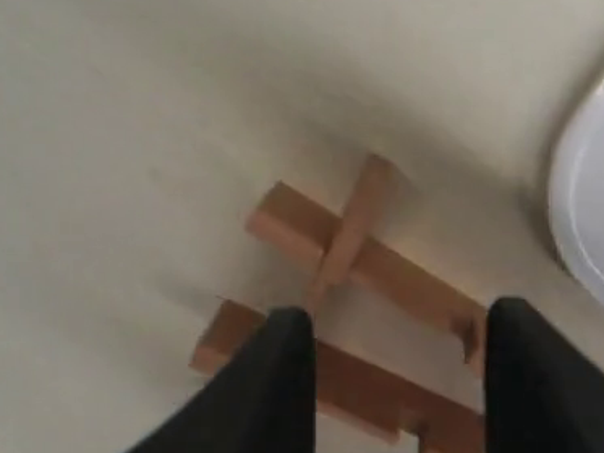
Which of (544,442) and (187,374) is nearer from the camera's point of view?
(544,442)

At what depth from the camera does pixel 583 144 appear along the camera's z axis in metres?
0.18

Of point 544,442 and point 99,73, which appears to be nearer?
point 544,442

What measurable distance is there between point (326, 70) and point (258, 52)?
16 millimetres

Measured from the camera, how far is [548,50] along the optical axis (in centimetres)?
17.7

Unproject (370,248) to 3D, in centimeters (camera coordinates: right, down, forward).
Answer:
(1.6, 0.5, 19.1)

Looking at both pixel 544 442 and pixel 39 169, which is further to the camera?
pixel 39 169

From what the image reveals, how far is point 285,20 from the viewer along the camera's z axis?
184 mm

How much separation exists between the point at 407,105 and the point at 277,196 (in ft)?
0.12

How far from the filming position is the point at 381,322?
19.9 centimetres

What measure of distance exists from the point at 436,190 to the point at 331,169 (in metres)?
0.03

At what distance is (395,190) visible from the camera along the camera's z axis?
0.19 metres

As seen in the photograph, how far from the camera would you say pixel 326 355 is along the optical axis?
7.44 inches

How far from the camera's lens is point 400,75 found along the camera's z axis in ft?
0.60

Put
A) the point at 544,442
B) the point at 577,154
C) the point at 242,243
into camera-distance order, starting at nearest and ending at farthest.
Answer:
the point at 544,442 → the point at 577,154 → the point at 242,243

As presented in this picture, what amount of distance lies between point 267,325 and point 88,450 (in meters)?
0.13

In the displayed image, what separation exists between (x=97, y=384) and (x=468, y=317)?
3.85 inches

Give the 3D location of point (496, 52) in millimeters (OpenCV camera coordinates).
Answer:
(44, -40, 178)

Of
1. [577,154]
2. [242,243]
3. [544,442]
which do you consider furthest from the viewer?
[242,243]

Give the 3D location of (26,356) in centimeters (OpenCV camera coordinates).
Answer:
(-7.0, 3.3, 21.6)

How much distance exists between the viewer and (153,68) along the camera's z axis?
191 millimetres

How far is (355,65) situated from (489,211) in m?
0.05

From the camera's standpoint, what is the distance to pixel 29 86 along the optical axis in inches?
7.74
